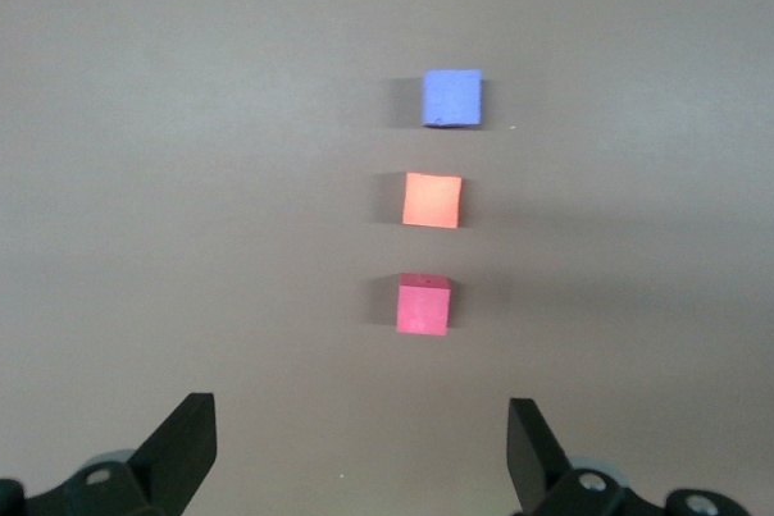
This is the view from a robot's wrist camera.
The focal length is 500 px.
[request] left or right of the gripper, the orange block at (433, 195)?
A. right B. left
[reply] A.
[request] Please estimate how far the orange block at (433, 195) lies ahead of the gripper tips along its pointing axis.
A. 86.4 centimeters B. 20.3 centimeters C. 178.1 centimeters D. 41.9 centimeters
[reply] D.
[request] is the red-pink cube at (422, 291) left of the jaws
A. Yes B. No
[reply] B.
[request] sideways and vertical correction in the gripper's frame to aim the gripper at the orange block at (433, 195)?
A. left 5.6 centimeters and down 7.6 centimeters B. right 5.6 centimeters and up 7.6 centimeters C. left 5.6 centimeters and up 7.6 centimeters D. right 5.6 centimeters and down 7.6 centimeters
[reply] B.
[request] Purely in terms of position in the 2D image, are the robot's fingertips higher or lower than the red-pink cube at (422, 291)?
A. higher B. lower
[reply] B.
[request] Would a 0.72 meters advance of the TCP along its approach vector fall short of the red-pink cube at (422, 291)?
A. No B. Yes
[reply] A.
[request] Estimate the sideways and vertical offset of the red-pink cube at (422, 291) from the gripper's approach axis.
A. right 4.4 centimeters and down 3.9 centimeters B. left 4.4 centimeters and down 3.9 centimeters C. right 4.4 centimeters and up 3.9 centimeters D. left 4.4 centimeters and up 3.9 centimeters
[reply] A.
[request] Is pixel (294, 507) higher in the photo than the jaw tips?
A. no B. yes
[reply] A.
